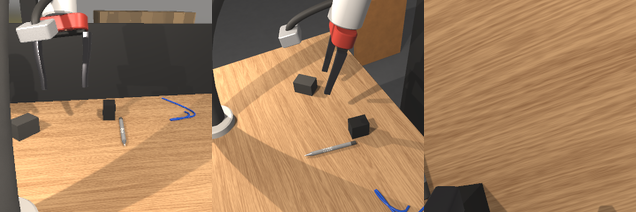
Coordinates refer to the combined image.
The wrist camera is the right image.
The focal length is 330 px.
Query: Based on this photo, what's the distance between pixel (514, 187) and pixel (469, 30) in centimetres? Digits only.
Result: 10
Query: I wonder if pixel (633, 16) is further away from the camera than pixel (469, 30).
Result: no
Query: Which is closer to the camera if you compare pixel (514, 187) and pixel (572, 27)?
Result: pixel (572, 27)
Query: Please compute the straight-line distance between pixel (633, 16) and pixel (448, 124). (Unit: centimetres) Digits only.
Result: 13
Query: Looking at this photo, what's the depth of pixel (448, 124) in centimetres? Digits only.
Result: 22
